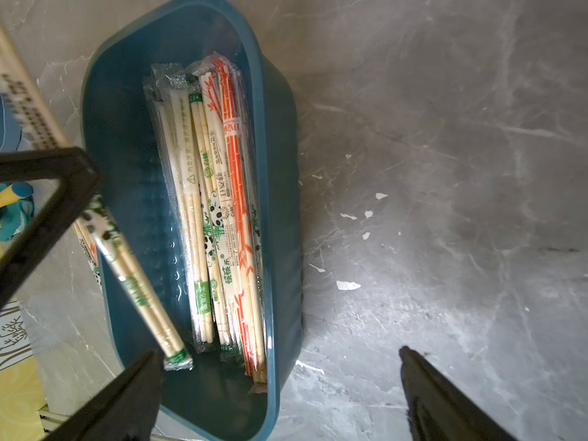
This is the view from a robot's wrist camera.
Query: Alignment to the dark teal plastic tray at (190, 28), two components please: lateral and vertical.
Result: Left: 4.8 cm, up: 11.7 cm
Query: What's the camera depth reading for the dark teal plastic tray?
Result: 14.4 cm
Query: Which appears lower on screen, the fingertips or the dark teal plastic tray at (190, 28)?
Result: The fingertips
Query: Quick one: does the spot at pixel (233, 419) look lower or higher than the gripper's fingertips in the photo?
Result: Lower
